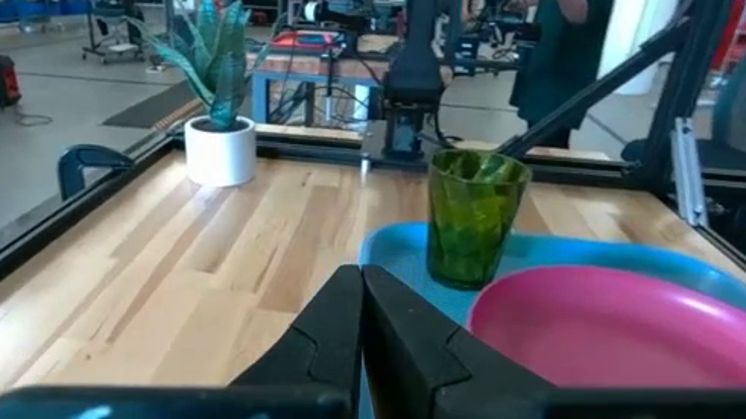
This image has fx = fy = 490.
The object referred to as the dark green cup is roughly 133 millimeters long.
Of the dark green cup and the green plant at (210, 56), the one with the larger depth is the green plant.
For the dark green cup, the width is 73 millimeters.
